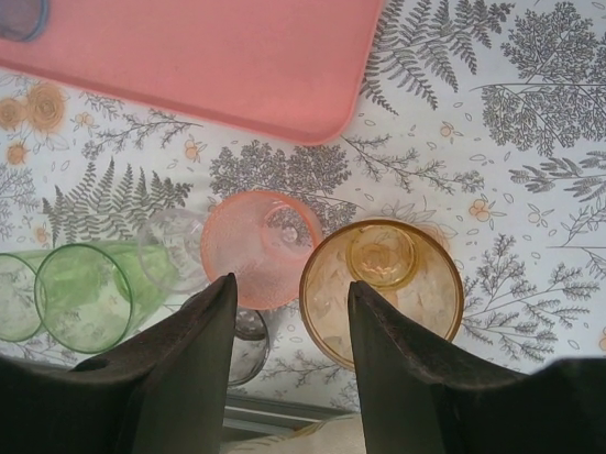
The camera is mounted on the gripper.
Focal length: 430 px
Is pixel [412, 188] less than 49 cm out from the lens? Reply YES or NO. YES
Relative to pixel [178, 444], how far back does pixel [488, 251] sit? ~26.4 cm
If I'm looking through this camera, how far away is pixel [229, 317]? ~13.1 cm
